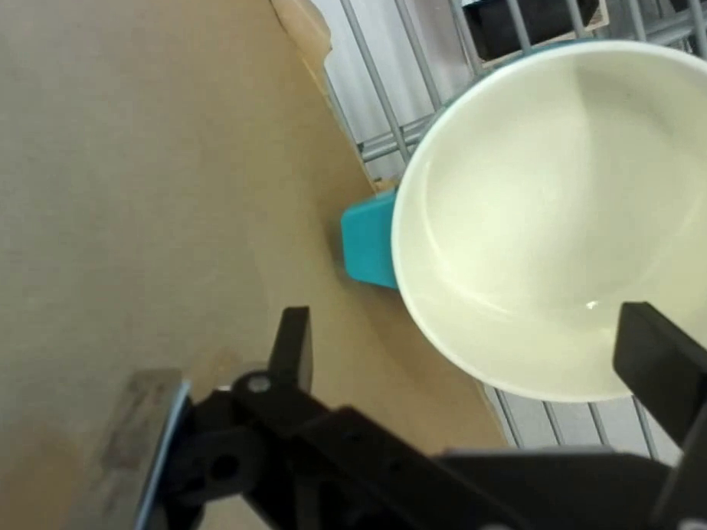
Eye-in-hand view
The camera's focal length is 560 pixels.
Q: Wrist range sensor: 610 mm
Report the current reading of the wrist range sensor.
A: 610 mm
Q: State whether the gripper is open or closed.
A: It is open.
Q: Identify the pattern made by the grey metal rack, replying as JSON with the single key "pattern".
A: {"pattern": "parallel bars with crossbars"}
Q: Compute the norm of the vector from the bowl seen at [587, 220] to point [646, 485]. (Unit: m)
A: 0.145
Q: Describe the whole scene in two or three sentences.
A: A round vessel with a cream interior and a teal handle sits on the right, partly over a grey wire rack. A plain brown surface fills much of the left side. Black gripper parts reach in from the bottom of the view.
Q: How much distance separates the camera from the bowl seen at [587, 220] in m?
A: 0.217
